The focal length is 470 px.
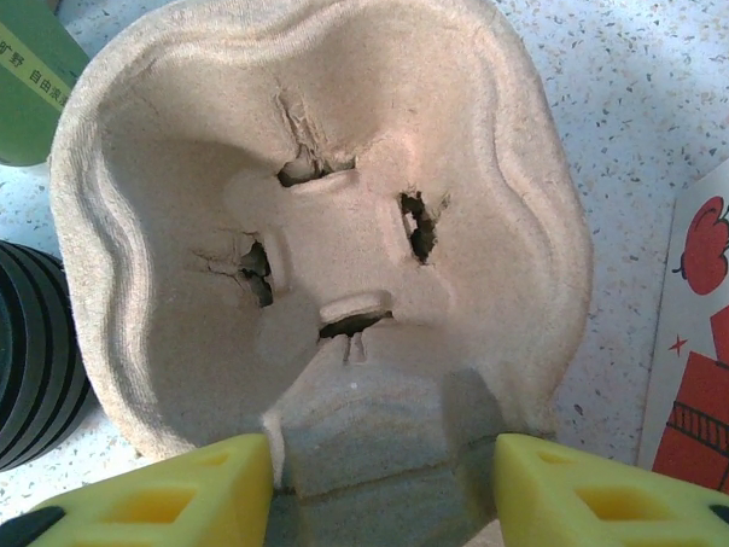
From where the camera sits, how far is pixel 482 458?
0.306 feet

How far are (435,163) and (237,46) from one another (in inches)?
2.05

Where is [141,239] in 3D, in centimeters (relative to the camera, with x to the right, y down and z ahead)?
(-4.5, -0.7, 9.5)

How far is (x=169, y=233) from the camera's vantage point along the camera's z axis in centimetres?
10.4

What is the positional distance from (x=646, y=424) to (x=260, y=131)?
0.171 meters

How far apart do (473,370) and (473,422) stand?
0.011 meters

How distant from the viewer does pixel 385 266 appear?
0.420 ft

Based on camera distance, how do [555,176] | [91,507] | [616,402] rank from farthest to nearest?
[616,402], [555,176], [91,507]

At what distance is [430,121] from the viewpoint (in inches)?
4.57

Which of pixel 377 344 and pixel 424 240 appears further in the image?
pixel 424 240

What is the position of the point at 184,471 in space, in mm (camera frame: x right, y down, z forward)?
(-29, 32, 75)

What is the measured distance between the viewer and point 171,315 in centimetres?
10.0

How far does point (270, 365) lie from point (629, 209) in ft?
0.545

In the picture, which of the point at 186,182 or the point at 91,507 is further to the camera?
the point at 186,182

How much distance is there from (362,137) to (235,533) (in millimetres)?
98

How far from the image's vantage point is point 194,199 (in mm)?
117

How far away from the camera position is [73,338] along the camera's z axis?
171mm

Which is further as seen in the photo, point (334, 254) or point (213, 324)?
point (334, 254)

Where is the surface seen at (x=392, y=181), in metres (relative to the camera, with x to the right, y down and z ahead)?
(0.008, -0.025, 0.132)

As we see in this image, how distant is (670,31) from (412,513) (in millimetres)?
239

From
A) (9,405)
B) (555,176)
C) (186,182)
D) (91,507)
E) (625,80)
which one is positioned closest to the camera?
(91,507)

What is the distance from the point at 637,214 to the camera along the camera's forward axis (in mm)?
196

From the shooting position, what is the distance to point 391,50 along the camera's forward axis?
109 mm
